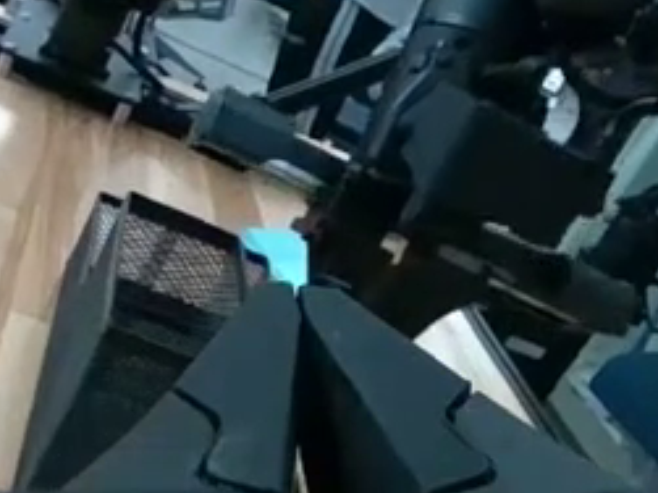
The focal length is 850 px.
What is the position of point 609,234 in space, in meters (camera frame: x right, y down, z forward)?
(0.290, -0.015, 0.931)

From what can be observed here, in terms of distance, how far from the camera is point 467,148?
0.912 ft

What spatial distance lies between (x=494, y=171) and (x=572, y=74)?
0.214ft

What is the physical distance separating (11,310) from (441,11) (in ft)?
0.821

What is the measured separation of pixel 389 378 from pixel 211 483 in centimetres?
2.4

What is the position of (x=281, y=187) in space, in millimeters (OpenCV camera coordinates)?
(-45, -55, 778)

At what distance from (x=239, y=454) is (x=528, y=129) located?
231 millimetres

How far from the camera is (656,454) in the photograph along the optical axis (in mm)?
1801

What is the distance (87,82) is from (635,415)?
1.518 m

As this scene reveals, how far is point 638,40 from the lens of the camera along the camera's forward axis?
27.9 centimetres

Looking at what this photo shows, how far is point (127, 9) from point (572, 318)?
0.505 m

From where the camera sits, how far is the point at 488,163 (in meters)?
0.280

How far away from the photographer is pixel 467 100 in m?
0.279

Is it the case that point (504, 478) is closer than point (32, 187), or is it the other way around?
point (504, 478)

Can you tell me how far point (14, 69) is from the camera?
0.682 meters

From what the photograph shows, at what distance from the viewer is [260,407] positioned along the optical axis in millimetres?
71

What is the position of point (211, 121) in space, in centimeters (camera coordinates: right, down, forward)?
(-4.4, -4.6, 30.8)

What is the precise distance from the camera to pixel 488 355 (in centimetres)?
68.3

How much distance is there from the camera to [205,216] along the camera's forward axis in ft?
2.091
